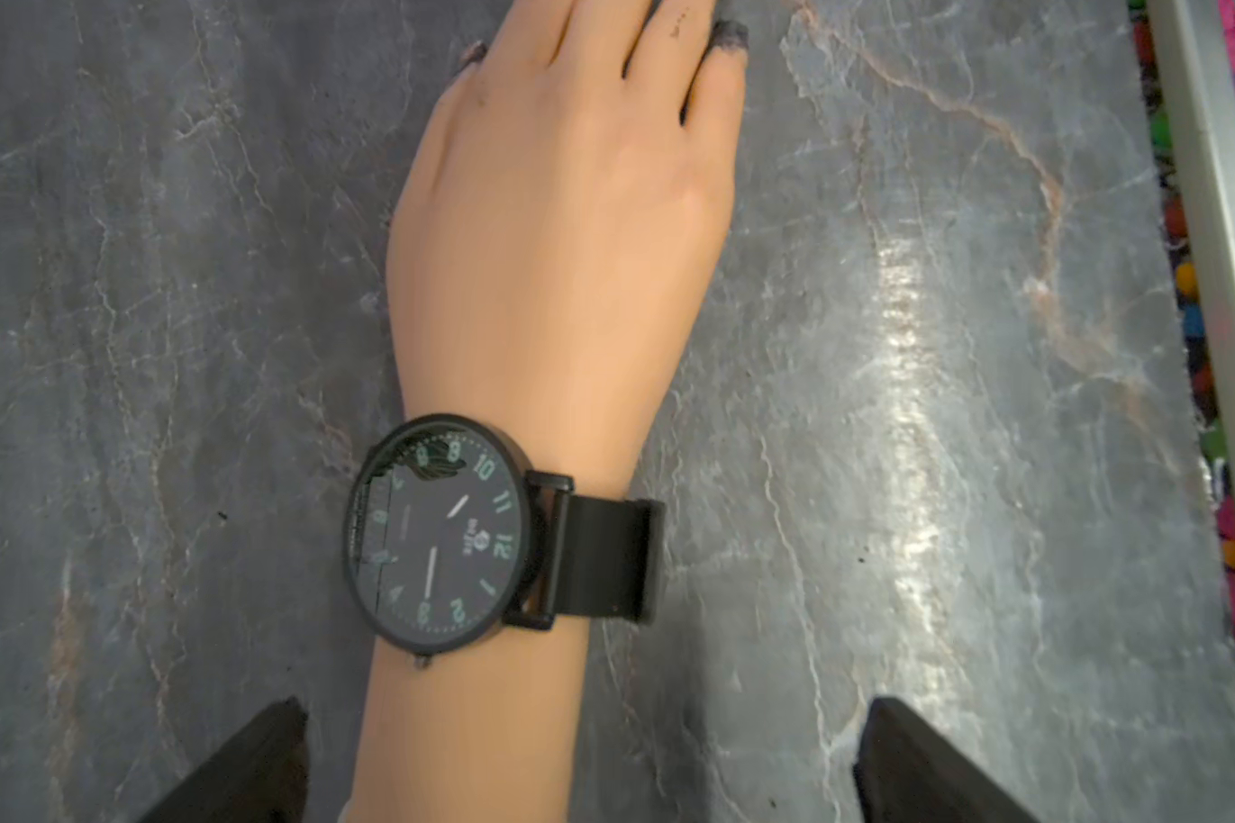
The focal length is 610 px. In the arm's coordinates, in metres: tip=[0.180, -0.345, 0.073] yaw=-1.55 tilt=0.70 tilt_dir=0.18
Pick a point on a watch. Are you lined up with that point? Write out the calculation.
Watch: pixel (476, 546)
Going straight down, the gripper lands at: (604, 660)
Offset right in the picture ≈ -0.019 m
Offset up in the picture ≈ 0.026 m
Picture right, in the arm's axes = (cos(yaw), sin(yaw)) = (cos(-1.55), sin(-1.55)) = (0.021, -1.000)
Picture up, in the arm's axes = (-sin(yaw), cos(yaw)) = (1.000, 0.021)
Move = offset right * picture right + offset up * picture up = -0.019 * (0.021, -1.000) + 0.026 * (1.000, 0.021) = (0.026, 0.020) m
Target = tip + move = (0.180, -0.345) + (0.026, 0.020) = (0.206, -0.325) m
Distance to move = sqrt(0.026^2 + 0.020^2) = 0.033 m
Lined up (within 0.02 m)? 0.033 >= 0.02, so no
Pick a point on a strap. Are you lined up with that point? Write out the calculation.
Strap: pixel (608, 530)
Going straight down, the gripper lands at: (604, 660)
Offset right in the picture ≈ 0.005 m
Offset up in the picture ≈ 0.029 m
Picture right, in the arm's axes = (cos(yaw), sin(yaw)) = (cos(-1.55), sin(-1.55)) = (0.021, -1.000)
Picture up, in the arm's axes = (-sin(yaw), cos(yaw)) = (1.000, 0.021)
Move = offset right * picture right + offset up * picture up = 0.005 * (0.021, -1.000) + 0.029 * (1.000, 0.021) = (0.029, -0.004) m
Target = tip + move = (0.180, -0.345) + (0.029, -0.004) = (0.209, -0.349) m
Distance to move = sqrt(0.029^2 + (-0.004)^2) = 0.029 m
Lined up (within 0.02 m)? 0.029 >= 0.02, so no
